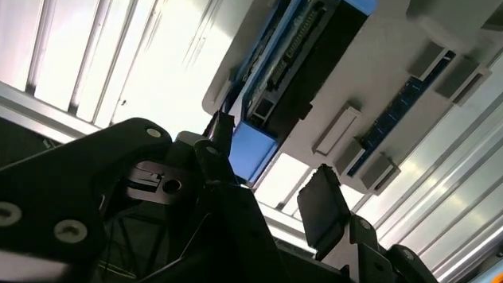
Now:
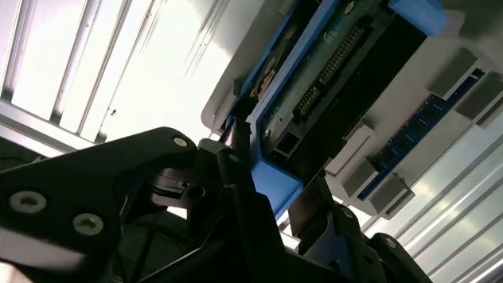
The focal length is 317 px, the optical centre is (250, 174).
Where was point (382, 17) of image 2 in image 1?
[330, 2]
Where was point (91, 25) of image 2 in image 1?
[103, 25]
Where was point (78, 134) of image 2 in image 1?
[93, 123]
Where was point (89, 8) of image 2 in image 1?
[100, 9]
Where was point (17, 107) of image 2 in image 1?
[40, 100]
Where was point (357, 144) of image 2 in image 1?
[345, 125]
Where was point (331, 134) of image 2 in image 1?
[299, 100]
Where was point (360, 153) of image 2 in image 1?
[349, 133]
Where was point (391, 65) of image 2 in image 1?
[343, 40]
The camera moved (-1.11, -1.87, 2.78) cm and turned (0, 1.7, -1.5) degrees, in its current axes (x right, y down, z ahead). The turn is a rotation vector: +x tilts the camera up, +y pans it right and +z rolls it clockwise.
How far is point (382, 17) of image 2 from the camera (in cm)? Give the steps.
Same point in image 1: (330, 2)
Lens distortion: small
Corrected for the turn = (330, 2) rotated by (0, -1.7, 1.5) degrees = (324, 5)
Disparity in x = 324 - 382 = -58 px
Pixels from centre = 324 - 250 = 74 px
Depth = (focal length * move right - pixels from centre * move ahead) / disparity = (317 * (-1.11) - 74 * 2.78) / (-58) = (-351.87 - 205.72) / (-58) = -557.59 / (-58) = 9.6 cm
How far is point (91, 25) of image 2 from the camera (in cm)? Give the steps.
Same point in image 1: (103, 25)
Lens distortion: small
Corrected for the turn = (103, 25) rotated by (0, -1.7, 1.5) degrees = (95, 19)
Disparity in y = 19 - 25 = -6 px, too small to triangulate
Depth by eye ~ 23.7 cm
